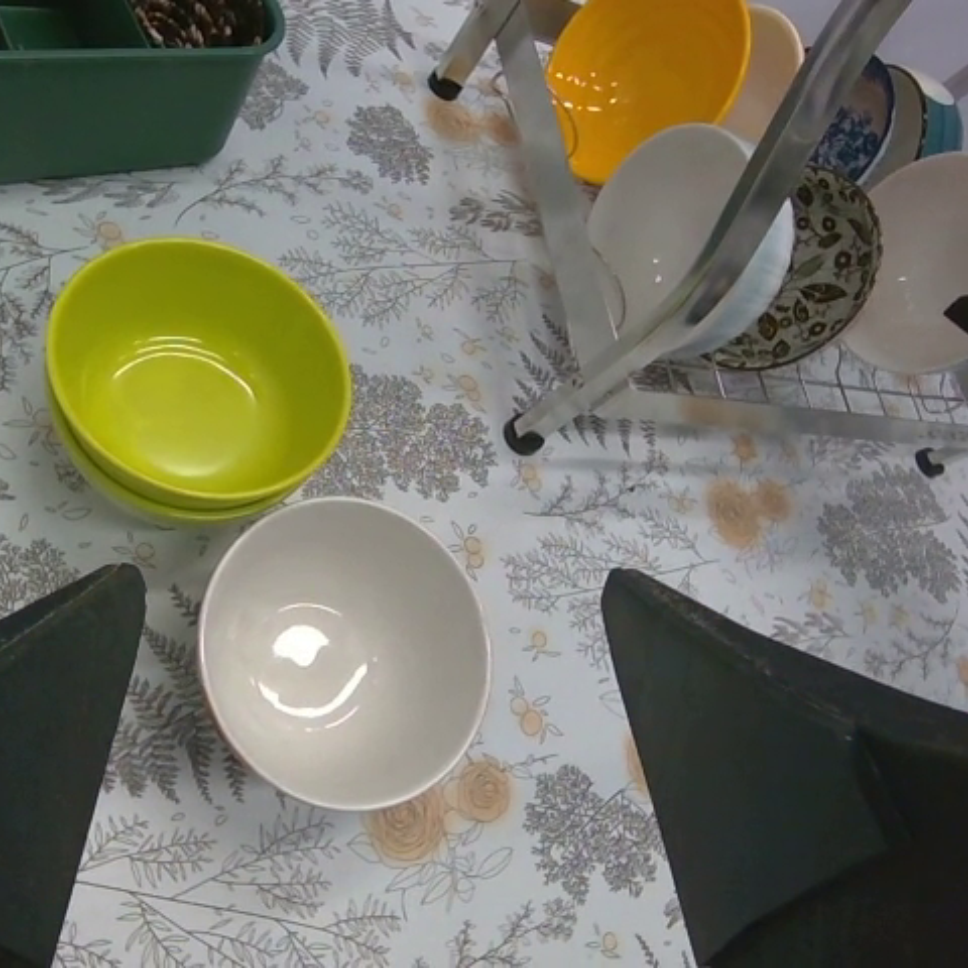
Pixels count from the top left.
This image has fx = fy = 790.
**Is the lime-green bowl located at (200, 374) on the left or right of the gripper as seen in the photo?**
left

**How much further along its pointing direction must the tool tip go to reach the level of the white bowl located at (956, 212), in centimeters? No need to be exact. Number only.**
30

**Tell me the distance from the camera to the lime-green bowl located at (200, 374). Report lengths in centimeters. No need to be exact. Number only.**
33

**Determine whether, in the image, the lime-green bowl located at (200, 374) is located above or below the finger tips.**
above

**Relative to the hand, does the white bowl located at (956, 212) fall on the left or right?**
right

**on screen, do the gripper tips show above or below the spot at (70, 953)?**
above

